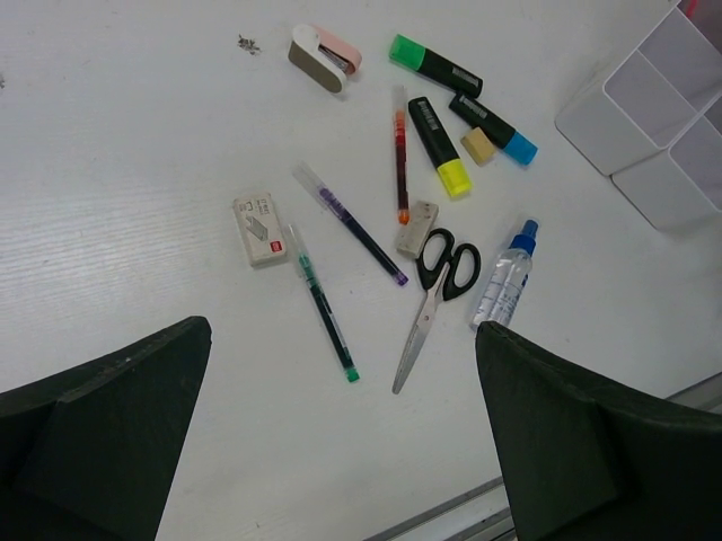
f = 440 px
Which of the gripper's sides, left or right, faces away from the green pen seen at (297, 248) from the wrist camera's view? right
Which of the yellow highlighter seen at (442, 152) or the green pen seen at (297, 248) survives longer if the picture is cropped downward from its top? the green pen
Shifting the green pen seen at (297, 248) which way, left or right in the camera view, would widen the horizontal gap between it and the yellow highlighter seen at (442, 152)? left
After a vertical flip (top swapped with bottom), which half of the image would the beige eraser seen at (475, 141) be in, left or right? right
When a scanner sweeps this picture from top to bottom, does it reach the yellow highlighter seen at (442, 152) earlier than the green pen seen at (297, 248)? yes
